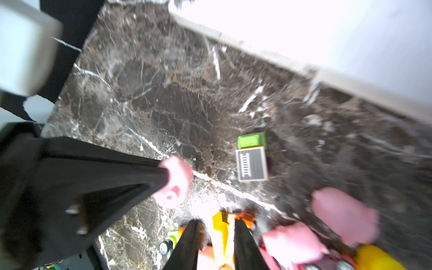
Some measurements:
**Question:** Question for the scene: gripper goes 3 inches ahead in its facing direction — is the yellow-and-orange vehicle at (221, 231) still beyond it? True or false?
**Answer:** false

